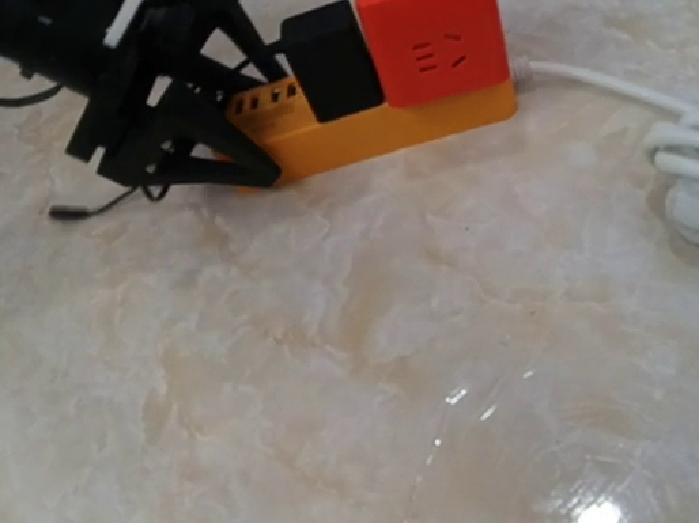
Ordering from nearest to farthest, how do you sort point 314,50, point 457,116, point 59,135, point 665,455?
point 665,455
point 314,50
point 457,116
point 59,135

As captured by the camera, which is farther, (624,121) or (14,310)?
(14,310)

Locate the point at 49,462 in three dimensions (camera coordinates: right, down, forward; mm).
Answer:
(-143, 96, 309)

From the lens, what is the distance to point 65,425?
31.9cm

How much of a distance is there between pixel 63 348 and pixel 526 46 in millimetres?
303

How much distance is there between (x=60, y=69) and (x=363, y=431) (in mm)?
216

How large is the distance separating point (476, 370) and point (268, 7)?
347mm

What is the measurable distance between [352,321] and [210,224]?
0.114m

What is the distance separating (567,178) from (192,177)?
0.182 metres

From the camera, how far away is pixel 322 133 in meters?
0.347

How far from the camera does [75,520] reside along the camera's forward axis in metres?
0.285

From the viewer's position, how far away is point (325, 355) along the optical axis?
0.966 feet

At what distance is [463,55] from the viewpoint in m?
0.307

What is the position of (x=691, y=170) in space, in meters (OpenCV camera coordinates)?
(0.129, -0.034, 0.244)

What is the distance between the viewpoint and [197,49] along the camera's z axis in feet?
1.204

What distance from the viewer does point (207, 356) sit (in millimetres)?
316

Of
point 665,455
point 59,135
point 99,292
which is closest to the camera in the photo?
point 665,455

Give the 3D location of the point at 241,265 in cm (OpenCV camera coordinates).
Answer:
(-5.4, 0.2, 34.3)

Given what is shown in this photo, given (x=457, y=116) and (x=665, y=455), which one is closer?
(x=665, y=455)

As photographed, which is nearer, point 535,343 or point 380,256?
point 535,343

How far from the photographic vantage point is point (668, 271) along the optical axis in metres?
0.262

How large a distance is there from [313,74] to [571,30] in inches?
6.09

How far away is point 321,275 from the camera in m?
0.322
